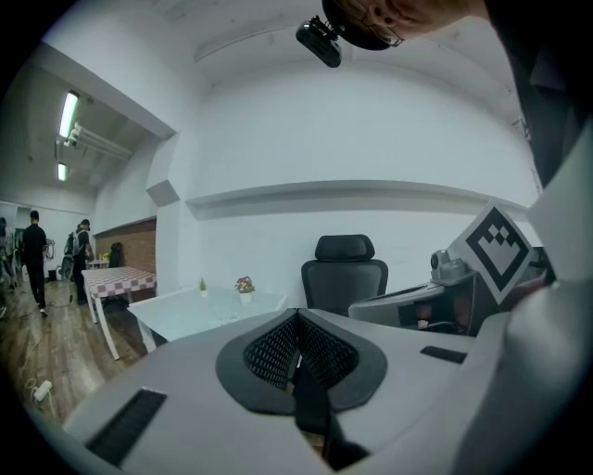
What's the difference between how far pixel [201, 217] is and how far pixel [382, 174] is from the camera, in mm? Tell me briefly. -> Pixel [201, 217] is farther by 413 millimeters.
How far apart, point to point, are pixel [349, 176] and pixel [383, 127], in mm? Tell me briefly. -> I'd say 485 millimeters.
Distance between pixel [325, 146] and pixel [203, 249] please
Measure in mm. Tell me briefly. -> Just about 1270 millimeters.
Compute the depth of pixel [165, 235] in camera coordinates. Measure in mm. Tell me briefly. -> 1005 millimeters or so.
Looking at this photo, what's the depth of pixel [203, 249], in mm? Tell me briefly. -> Depth: 1118 millimeters.
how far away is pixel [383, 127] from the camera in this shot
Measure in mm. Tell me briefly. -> Roughly 719 millimeters from the viewpoint.
